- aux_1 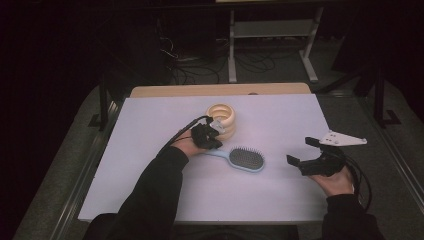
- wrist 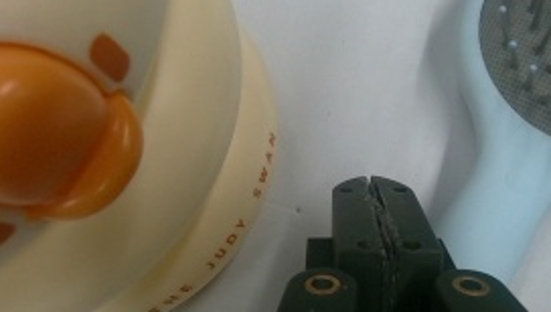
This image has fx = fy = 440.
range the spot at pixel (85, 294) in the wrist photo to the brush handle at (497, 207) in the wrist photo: 8.9 cm
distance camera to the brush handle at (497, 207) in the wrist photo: 10.0 cm
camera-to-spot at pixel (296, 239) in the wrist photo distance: 12.7 cm
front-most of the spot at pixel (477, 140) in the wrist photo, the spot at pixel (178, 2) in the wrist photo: the spot at pixel (178, 2) in the wrist photo
